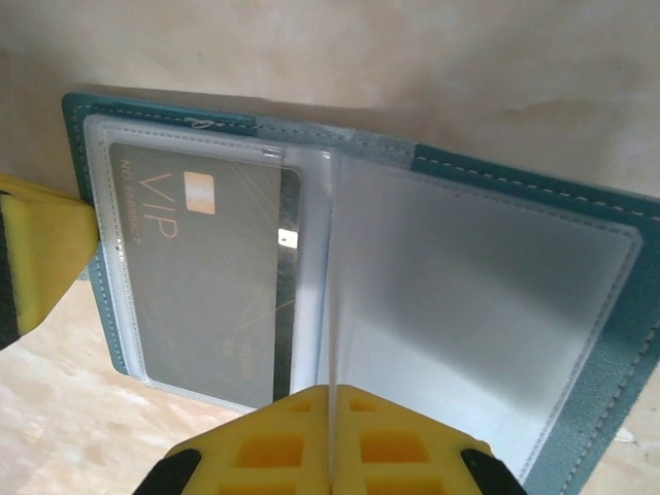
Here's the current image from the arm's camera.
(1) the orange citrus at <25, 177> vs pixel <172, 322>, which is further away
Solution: Not visible
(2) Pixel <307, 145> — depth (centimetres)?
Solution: 10.4
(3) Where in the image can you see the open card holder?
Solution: <521, 177>
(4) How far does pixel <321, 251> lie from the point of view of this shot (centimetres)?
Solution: 11.4
